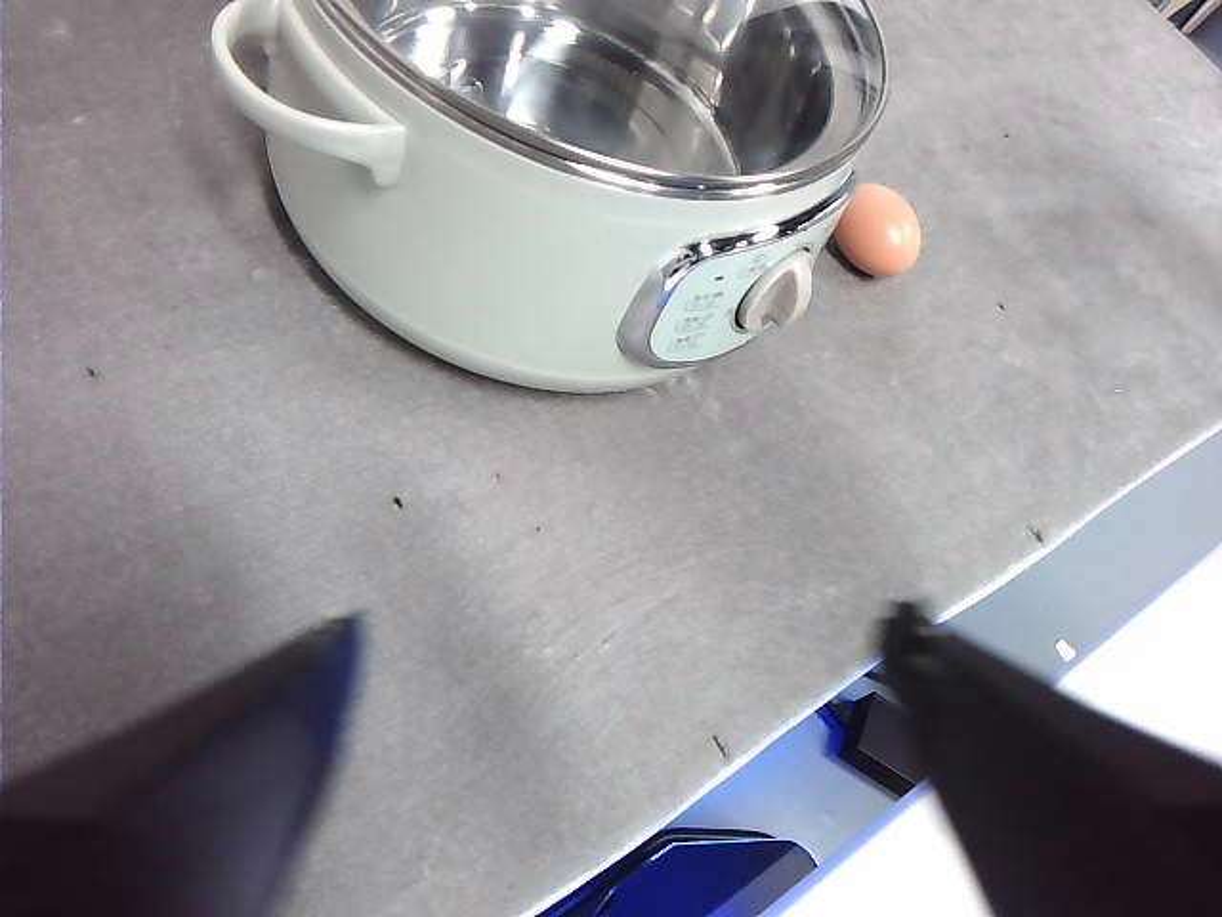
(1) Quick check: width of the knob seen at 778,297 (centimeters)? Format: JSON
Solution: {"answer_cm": 3.5}
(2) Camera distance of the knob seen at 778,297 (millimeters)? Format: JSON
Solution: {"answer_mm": 347}
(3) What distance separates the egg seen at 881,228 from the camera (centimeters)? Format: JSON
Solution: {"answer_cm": 48.8}
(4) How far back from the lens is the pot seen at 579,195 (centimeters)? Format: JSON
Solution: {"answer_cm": 27.9}
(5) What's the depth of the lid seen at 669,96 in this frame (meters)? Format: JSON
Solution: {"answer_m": 0.457}
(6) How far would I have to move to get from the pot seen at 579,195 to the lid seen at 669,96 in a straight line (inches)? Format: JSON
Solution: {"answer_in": 8.3}
